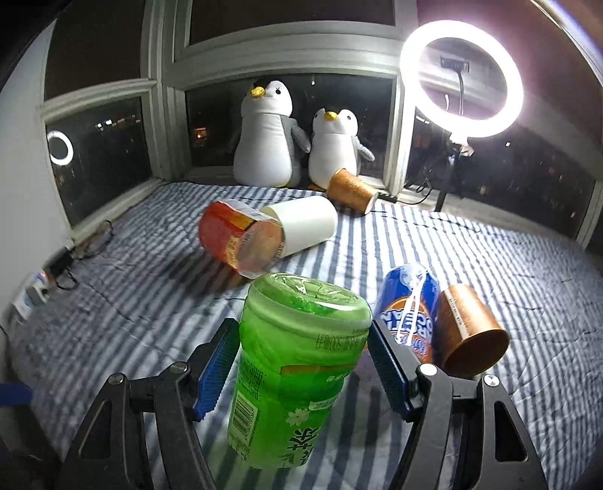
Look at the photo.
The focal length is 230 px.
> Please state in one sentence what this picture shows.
The picture shows a gripper at a green container, with assorted cups and containers on striped fabric in front of windows at night.
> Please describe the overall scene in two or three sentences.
A black two-fingered gripper is positioned around a green container above a surface covered with blue and white striped fabric. Several other containers lie or stand on the fabric, and two grey and white penguin plush toys sit by the windows behind them. A lit ring light stands at the right, and it is dark outside.
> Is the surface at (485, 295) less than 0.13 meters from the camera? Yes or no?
No.
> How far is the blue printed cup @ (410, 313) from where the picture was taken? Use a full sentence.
The blue printed cup @ (410, 313) sits 0.18 meters from the camera.
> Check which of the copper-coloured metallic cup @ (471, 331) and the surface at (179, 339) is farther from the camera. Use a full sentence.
Ranking the copper-coloured metallic cup @ (471, 331) and the surface at (179, 339) by depth, the farther comes out as the surface at (179, 339).
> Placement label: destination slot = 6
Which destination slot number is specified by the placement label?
Slot 6
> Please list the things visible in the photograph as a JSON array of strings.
["black gripper with two fingers", "green container", "blue and orange printed container", "brown cups", "white cup", "red-orange container", "two penguin plush toys", "lit ring light", "striped fabric", "windows", "cables"]
